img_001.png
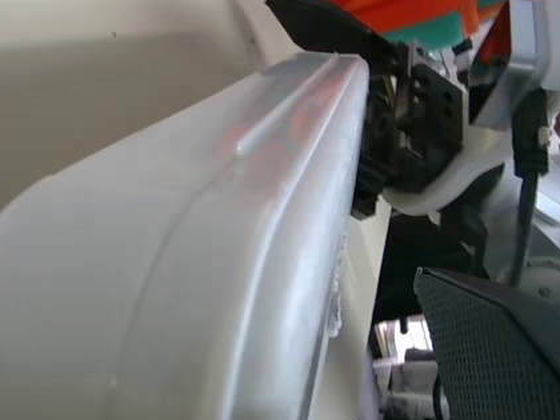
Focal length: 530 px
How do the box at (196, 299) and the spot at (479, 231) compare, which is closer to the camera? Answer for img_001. The box at (196, 299).
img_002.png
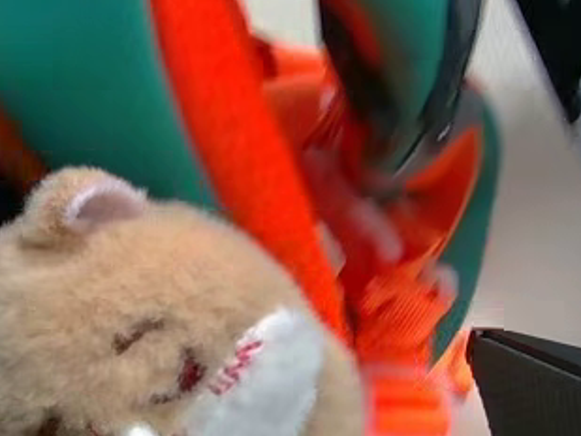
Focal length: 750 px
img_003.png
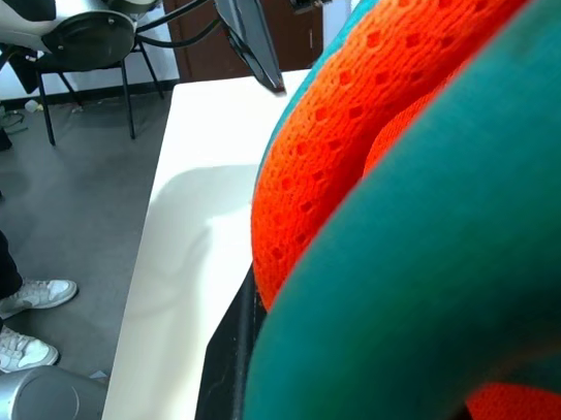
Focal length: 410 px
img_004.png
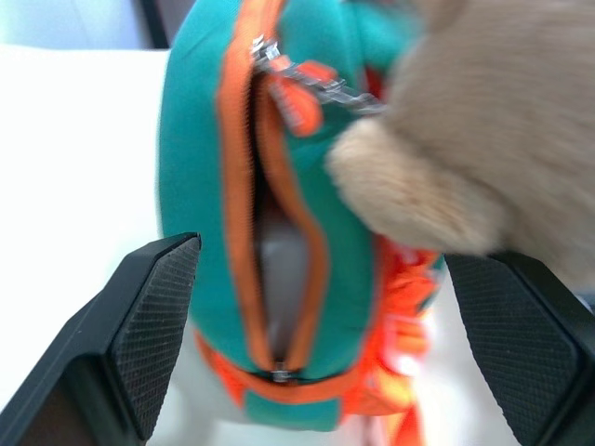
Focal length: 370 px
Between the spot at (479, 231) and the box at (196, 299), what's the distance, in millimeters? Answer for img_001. 213 mm.
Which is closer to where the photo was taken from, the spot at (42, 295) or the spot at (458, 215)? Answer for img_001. The spot at (42, 295).
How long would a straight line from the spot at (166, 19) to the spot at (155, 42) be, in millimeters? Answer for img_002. 3 mm.
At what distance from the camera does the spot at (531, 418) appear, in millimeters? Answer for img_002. 93 mm.
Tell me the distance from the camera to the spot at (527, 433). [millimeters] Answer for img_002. 94 mm.
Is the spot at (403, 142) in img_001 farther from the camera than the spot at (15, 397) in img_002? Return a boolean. True
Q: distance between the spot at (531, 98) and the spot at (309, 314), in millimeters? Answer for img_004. 94 mm.
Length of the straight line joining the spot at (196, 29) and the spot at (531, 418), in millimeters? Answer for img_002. 68 mm.
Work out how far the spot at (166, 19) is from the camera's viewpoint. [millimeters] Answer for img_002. 104 mm.
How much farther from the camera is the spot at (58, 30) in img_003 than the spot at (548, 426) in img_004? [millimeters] 213 mm.
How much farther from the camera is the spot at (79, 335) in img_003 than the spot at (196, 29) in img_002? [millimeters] 913 mm.
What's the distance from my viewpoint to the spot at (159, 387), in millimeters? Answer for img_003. 280 mm.
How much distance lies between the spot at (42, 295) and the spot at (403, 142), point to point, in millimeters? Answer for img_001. 204 mm.
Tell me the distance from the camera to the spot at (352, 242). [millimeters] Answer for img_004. 116 mm.
